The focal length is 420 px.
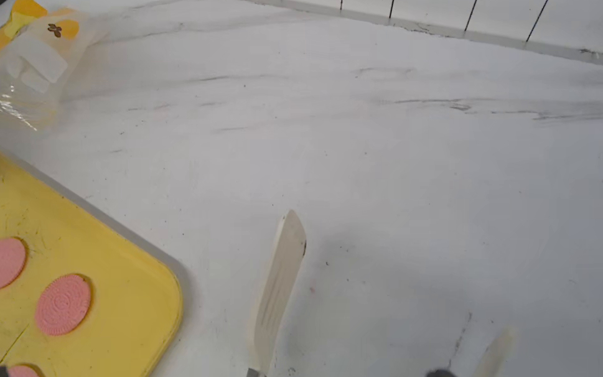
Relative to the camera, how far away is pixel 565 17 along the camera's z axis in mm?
448

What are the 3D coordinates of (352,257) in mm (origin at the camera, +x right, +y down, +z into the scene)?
(33, 45, 323)

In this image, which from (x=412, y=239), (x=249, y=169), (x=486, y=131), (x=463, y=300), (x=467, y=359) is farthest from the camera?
(x=486, y=131)

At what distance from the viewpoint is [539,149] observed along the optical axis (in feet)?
1.246

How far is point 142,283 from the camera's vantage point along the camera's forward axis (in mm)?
303

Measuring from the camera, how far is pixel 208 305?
300 mm

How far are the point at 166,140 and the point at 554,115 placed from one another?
0.337 metres

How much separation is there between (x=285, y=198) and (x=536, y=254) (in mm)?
175

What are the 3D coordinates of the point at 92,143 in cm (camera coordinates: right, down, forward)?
(-20.7, -4.1, 37.8)

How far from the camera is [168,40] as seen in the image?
0.462m

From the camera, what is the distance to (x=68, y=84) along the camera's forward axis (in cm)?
42.3

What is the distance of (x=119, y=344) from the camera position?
0.280 meters

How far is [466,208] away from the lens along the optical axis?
1.143 feet

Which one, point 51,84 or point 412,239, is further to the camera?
point 51,84

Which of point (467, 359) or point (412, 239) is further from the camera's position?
point (412, 239)

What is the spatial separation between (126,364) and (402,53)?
1.199ft

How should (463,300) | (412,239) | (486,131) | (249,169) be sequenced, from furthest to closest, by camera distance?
(486,131) → (249,169) → (412,239) → (463,300)

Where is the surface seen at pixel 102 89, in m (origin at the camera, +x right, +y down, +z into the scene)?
(-0.219, -0.101, 0.418)

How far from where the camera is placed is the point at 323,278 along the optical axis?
31.4 cm

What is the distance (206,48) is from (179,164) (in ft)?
0.509

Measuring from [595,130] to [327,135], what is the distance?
0.210m

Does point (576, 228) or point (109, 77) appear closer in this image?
point (576, 228)

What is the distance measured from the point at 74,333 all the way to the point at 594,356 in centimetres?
33.1
